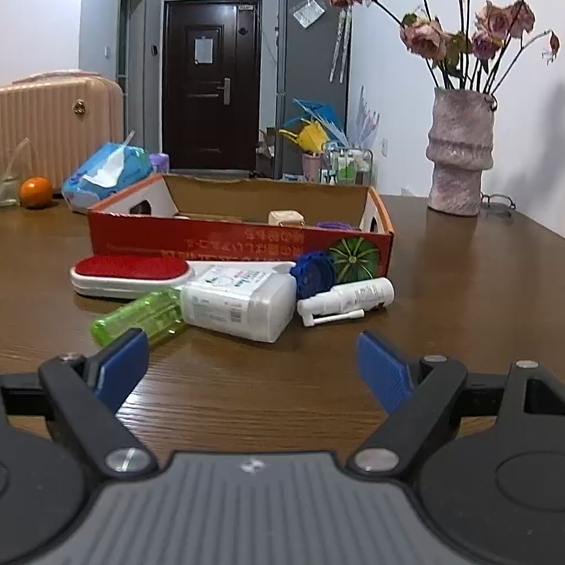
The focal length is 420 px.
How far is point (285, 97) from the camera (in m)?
3.19
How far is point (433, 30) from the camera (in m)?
0.54
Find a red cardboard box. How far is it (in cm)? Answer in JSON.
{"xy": [231, 239], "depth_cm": 43.2}
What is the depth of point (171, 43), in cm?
467.9
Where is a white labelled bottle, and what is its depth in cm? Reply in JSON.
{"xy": [239, 302], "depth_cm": 33.2}
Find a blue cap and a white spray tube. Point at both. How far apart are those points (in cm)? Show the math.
Blue cap: pixel (313, 273), depth ≈ 39.0 cm
White spray tube: pixel (347, 301), depth ≈ 37.5 cm
Gap across the image ≈ 3.9 cm
Depth gap = 39.0 - 37.5 = 1.5 cm
Total distance = √(gap across the image² + depth gap²) = √(3.9² + 1.5²) = 4.2 cm
